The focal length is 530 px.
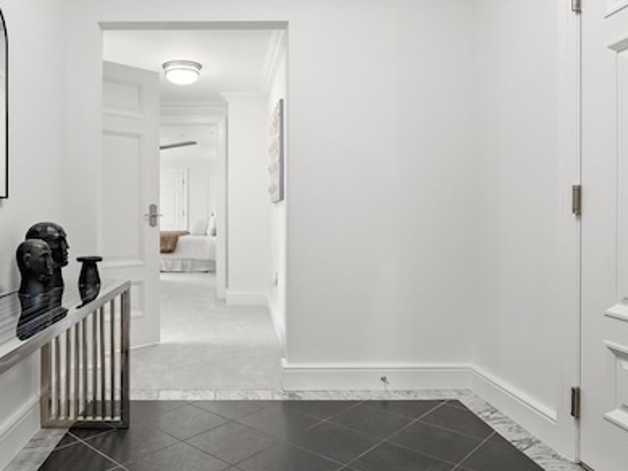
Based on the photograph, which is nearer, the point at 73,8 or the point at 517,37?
the point at 517,37

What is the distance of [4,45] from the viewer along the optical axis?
2084mm

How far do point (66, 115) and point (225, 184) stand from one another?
3258 mm

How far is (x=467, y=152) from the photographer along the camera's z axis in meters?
2.94

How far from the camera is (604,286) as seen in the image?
1.94 m

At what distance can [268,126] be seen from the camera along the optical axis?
5.57m

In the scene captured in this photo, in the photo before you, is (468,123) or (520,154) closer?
(520,154)

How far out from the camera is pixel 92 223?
293 centimetres

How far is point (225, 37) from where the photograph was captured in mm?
4153

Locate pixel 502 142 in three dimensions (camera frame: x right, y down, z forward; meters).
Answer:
(0.97, -0.47, 2.62)

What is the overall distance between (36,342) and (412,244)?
2006 mm

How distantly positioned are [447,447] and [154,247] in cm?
262

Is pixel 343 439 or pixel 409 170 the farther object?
pixel 409 170

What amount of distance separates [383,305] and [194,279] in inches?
227

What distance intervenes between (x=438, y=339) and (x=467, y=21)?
182 centimetres

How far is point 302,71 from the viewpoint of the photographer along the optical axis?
2.92 metres

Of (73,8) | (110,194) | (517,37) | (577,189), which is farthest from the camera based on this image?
(110,194)

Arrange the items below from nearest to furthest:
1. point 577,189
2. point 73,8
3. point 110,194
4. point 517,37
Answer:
1. point 577,189
2. point 517,37
3. point 73,8
4. point 110,194

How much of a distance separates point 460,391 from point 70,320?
208 cm

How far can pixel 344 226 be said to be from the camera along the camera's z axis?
9.77 ft

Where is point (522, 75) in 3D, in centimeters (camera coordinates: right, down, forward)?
(99, -77, 243)

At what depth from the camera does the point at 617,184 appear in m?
1.86

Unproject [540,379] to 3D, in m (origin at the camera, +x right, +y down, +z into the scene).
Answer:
(1.01, 0.64, 2.36)
